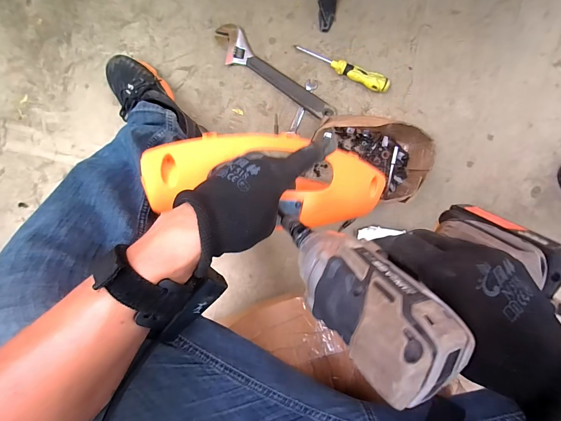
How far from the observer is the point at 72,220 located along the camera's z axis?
0.308 m

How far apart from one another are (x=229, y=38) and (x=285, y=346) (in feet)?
1.946

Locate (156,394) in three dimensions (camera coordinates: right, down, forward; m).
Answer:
(-0.112, 0.166, 0.258)

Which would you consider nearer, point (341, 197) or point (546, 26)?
point (341, 197)

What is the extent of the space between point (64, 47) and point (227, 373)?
0.747m

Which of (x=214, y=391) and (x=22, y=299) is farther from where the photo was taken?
(x=214, y=391)

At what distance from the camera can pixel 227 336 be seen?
13.24 inches

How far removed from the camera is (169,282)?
205 millimetres

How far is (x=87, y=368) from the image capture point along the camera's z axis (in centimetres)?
18.3

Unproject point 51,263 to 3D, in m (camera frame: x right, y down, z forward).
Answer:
(-0.208, 0.048, 0.259)

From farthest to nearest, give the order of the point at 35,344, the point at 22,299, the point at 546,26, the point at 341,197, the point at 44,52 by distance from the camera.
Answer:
the point at 44,52 → the point at 546,26 → the point at 341,197 → the point at 22,299 → the point at 35,344

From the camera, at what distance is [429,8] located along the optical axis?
0.555 m

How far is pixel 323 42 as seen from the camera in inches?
22.93

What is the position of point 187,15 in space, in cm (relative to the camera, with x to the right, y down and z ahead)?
(-19.2, -40.3, 58.8)

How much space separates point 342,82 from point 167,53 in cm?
37.5

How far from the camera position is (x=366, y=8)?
558mm

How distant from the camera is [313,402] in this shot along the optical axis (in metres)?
0.329

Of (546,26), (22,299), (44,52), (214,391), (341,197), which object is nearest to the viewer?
(22,299)

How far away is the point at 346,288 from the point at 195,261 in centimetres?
10.8

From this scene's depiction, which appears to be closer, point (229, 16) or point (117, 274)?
point (117, 274)

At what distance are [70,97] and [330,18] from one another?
0.587 metres

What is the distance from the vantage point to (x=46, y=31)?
62.2 centimetres

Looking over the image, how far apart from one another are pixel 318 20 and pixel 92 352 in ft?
2.117
